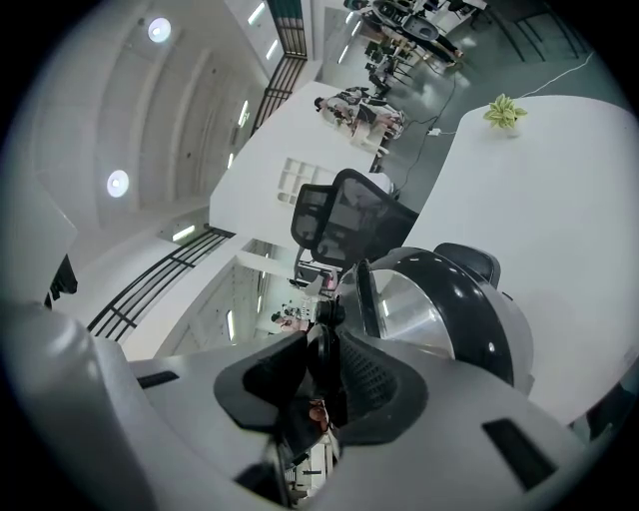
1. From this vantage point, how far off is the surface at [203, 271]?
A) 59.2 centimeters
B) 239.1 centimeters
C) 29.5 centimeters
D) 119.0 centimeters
B
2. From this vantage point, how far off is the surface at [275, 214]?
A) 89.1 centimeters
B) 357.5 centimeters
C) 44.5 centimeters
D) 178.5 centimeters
B
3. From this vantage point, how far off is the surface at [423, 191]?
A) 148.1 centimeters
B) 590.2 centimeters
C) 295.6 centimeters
A
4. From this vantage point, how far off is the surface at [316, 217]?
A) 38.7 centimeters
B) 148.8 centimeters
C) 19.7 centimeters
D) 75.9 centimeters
D
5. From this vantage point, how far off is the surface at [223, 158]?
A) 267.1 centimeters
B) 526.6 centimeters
B
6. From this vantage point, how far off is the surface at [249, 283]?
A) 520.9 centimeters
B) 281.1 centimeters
A
